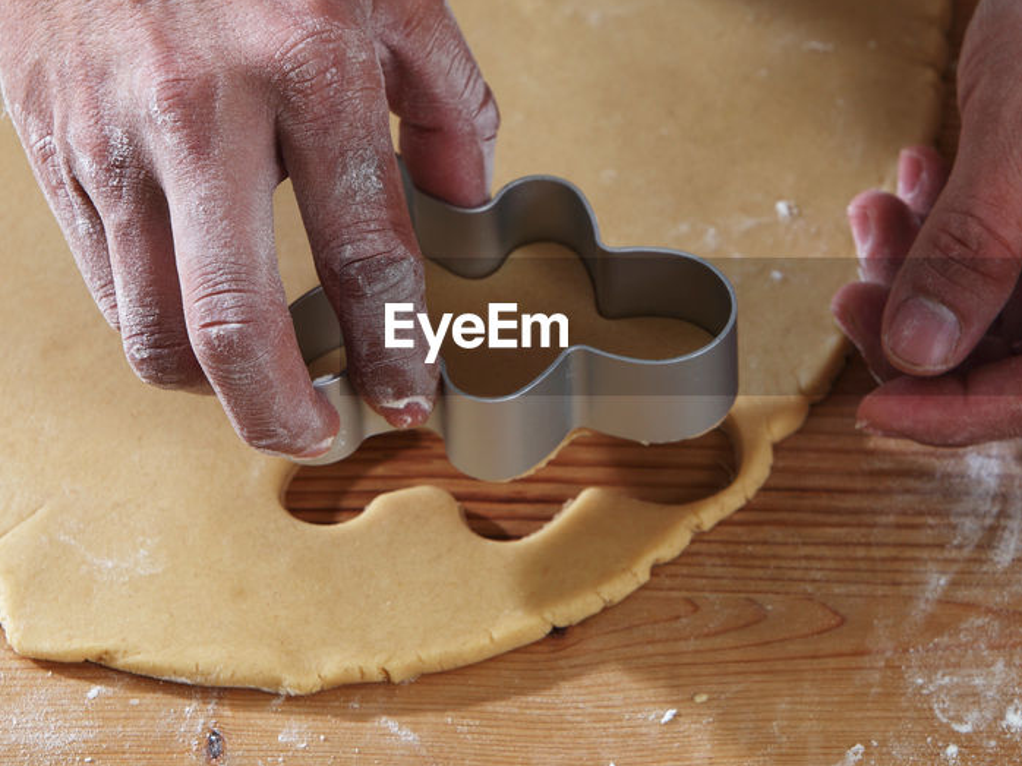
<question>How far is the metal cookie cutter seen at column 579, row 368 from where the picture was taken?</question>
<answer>0.446 m.</answer>
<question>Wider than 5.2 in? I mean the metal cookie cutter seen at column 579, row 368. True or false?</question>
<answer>False.</answer>
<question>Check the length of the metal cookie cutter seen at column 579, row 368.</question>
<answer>0.098 m.</answer>
